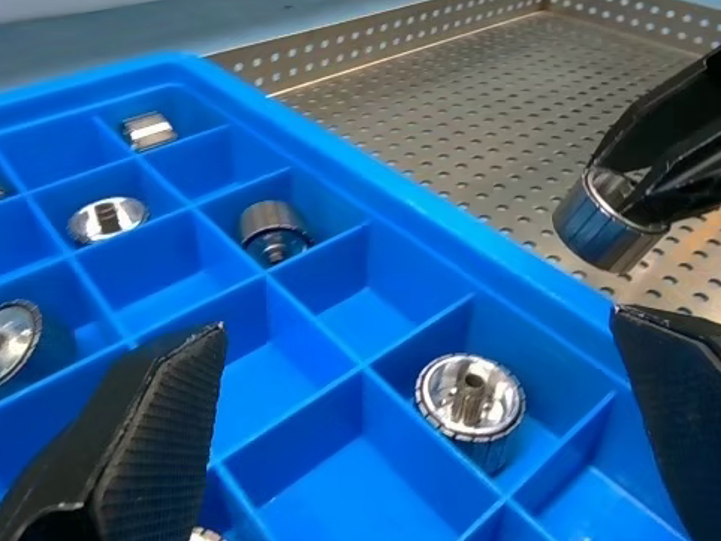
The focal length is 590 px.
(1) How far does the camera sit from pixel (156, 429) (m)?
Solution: 0.073 metres.
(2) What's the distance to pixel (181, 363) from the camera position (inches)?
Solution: 3.3 inches.
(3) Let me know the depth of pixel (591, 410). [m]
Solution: 0.185 metres.
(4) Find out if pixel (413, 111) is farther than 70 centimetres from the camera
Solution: No.
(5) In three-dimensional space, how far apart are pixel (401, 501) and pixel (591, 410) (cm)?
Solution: 7.1 centimetres.
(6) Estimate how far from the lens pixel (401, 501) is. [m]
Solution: 0.203 metres.
